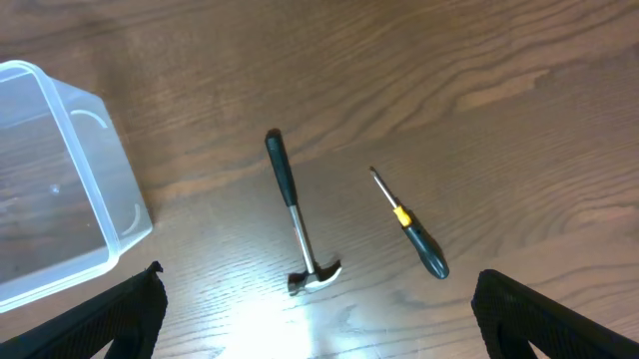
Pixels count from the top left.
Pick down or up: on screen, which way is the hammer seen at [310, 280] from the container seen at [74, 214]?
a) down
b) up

a) down

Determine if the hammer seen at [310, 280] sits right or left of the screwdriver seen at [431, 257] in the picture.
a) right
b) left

b) left

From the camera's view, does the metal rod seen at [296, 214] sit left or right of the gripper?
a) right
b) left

b) left

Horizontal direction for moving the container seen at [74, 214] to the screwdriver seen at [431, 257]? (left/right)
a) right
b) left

a) right

